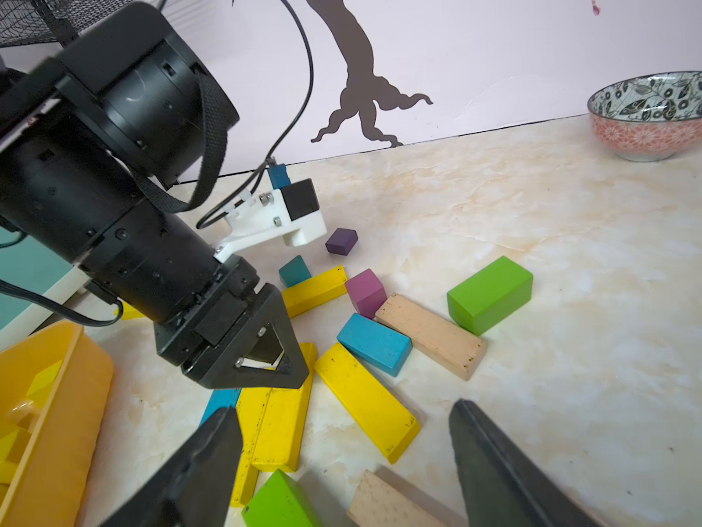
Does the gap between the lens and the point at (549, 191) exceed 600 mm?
no

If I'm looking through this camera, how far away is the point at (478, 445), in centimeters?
7.9 cm

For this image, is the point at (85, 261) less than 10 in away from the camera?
yes

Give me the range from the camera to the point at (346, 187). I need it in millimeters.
490 mm

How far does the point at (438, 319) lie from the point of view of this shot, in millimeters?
250 mm

